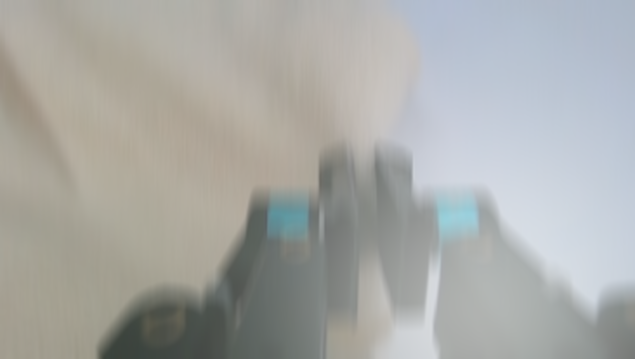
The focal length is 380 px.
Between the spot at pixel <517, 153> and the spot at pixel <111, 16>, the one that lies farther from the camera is the spot at pixel <111, 16>.
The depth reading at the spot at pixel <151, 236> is 15cm.
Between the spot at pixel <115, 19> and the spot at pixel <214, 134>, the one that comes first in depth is the spot at pixel <214, 134>.
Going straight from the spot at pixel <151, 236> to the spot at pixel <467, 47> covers 18cm.
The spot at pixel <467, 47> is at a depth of 20cm.
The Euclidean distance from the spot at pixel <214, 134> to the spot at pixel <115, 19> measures 10cm.
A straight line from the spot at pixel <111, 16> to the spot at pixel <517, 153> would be 22cm long.
